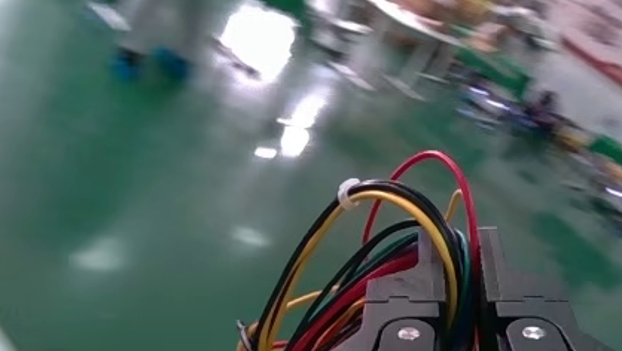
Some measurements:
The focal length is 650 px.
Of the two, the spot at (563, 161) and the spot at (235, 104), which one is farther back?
The spot at (563, 161)
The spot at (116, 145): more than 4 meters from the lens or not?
No
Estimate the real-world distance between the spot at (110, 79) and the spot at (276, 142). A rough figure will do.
Approximately 0.7 meters
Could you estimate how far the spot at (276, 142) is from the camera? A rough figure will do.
Approximately 3.1 meters
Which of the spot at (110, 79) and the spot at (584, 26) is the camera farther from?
The spot at (584, 26)
